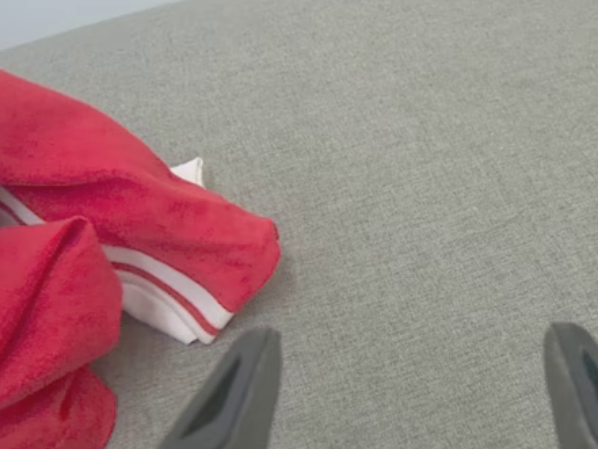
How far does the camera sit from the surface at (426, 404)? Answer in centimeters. 21.3 centimeters
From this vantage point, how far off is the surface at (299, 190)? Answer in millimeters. 298 millimeters
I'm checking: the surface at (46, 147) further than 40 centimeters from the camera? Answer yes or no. no
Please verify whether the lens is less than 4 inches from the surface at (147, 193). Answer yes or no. no
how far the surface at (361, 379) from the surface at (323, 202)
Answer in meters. 0.089 meters
